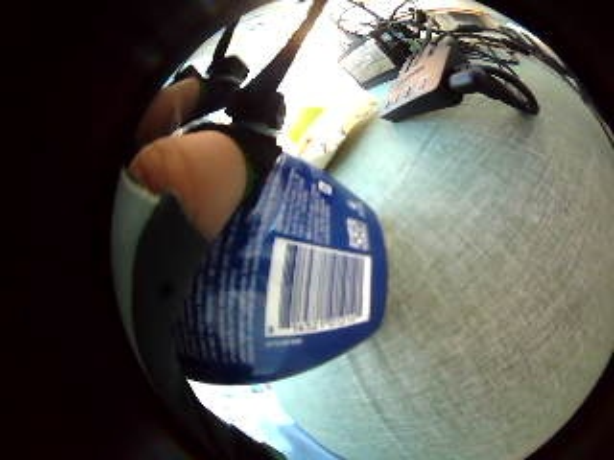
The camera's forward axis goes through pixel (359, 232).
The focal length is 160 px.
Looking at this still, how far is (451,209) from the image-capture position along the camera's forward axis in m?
0.080

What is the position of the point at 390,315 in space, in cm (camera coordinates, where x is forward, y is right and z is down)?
(8.6, 1.9, 5.1)

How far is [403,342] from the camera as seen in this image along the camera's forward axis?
0.241 feet

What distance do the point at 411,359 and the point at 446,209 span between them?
0.291 ft

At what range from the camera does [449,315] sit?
63mm

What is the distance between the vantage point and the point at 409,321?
7.6cm

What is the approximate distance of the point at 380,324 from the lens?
88mm

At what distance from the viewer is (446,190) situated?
0.279ft

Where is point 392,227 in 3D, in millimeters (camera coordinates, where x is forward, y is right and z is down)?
(106, 22, -3)

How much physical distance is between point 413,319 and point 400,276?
27 mm

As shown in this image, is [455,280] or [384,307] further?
[384,307]

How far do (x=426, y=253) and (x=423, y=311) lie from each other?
0.032 metres

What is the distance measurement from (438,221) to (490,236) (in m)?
0.031

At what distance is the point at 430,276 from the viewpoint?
3.04 inches

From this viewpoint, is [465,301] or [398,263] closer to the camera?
[465,301]

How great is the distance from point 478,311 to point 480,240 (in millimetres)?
35

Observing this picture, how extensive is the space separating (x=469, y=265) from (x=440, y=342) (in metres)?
0.042

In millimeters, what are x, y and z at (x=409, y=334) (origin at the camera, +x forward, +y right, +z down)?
(73, 28, 57)

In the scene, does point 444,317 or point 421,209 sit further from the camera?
point 421,209

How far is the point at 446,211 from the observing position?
8.2 cm

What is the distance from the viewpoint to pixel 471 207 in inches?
2.82
